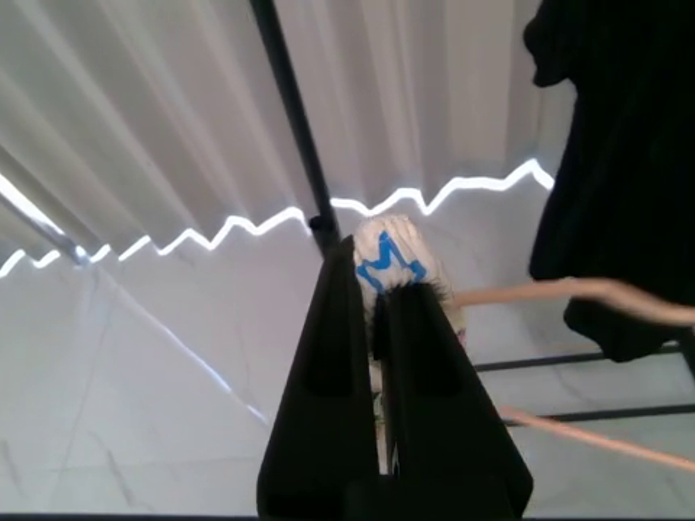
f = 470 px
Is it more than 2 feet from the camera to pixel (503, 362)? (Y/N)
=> Y
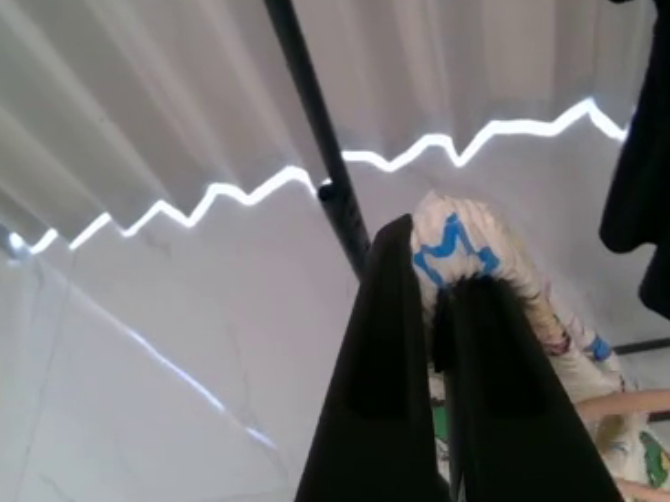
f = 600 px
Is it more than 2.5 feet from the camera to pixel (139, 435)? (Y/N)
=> Y
